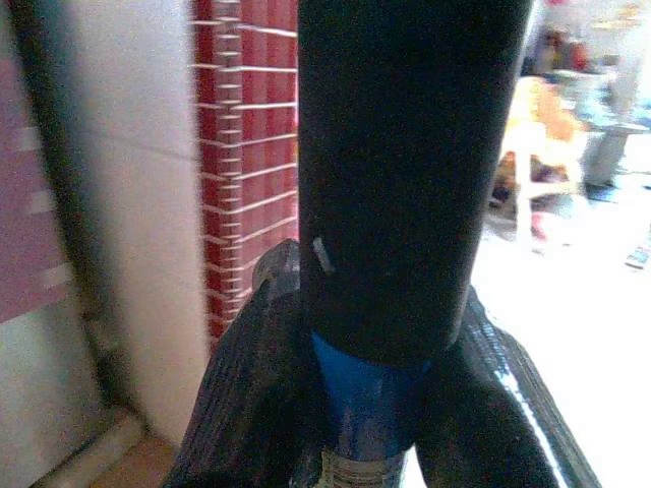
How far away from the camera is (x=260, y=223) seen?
683 mm

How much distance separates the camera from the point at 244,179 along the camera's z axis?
0.62 m

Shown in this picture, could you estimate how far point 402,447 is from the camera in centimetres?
7.1

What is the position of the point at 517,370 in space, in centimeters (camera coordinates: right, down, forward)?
(2.8, 1.9, 6.0)

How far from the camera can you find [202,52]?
54.5cm

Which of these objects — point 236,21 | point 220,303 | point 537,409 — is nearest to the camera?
point 537,409

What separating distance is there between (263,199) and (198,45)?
0.24 m

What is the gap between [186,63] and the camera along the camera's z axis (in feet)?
1.89

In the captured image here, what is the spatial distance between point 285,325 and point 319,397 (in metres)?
0.01

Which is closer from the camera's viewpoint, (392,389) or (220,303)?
(392,389)

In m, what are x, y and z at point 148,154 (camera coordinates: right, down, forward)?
(-0.300, -0.146, 0.702)

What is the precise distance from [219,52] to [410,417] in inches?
21.68

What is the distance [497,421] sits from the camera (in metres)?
0.06

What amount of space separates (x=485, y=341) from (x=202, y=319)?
74.0 centimetres

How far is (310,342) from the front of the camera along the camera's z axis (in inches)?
2.50

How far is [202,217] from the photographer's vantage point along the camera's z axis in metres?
0.66

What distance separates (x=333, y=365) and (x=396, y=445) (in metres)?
0.02

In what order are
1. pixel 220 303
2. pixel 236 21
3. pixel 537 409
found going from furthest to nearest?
1. pixel 220 303
2. pixel 236 21
3. pixel 537 409

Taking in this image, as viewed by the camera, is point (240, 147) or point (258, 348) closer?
point (258, 348)

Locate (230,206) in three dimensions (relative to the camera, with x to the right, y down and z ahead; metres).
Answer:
(-0.139, -0.049, 0.614)

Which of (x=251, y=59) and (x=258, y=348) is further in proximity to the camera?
(x=251, y=59)

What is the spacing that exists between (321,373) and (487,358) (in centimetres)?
2.5

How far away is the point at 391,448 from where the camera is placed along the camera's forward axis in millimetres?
70
